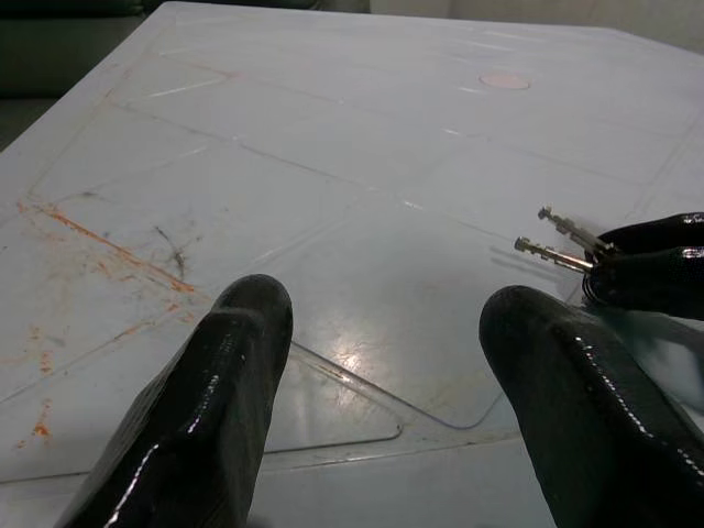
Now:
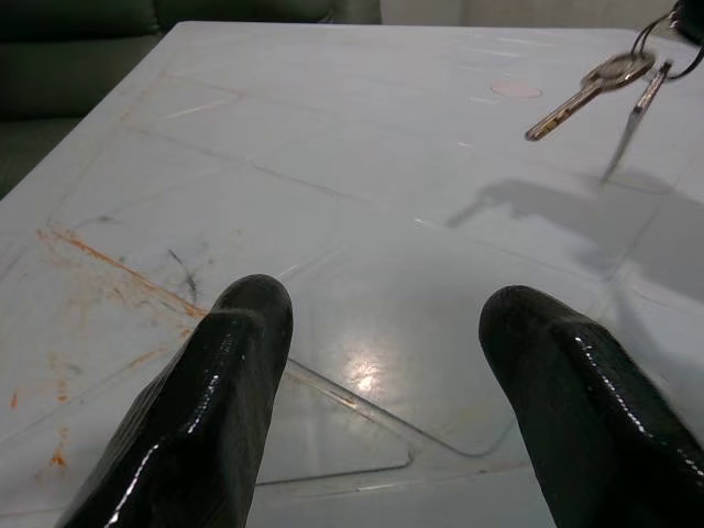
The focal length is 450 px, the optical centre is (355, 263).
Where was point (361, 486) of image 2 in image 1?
[350, 457]
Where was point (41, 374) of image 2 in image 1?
[22, 346]
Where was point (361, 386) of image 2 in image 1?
[350, 361]
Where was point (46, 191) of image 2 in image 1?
[26, 165]
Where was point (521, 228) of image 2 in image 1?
[509, 213]
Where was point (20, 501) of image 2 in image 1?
[1, 469]
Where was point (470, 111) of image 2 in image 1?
[459, 100]
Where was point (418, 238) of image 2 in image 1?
[407, 220]
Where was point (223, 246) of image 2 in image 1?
[211, 224]
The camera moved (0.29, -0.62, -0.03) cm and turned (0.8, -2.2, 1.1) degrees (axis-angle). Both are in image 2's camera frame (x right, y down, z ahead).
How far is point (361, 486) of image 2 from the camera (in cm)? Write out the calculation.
Match in image 1: (350, 457)
Lens distortion: small
Corrected for the turn = (350, 457) rotated by (-0.8, 2.2, -1.1) degrees = (371, 464)
Shift in y = 464 − 486 = -22 px
Pixels from centre = 464 − 263 = 201 px
Depth = (focal length × move down − pixels from centre × move ahead) / shift = (450 × (-0.62) − 201 × (-0.03)) / (-22) = (-279 − (-6.03)) / (-22) = -272.97 / (-22) = 12.4 cm
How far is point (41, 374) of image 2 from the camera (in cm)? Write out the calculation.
Match in image 1: (22, 346)
Lens distortion: small
Corrected for the turn = (22, 346) rotated by (-0.8, 2.2, -1.1) degrees = (49, 356)
Shift in y = 356 − 374 = -18 px
Pixels from centre = 356 − 263 = 93 px
Depth = (focal length × move down − pixels from centre × move ahead) / shift = (450 × (-0.62) − 93 × (-0.03)) / (-18) = (-279 − (-2.79)) / (-18) = -276.21 / (-18) = 15.3 cm
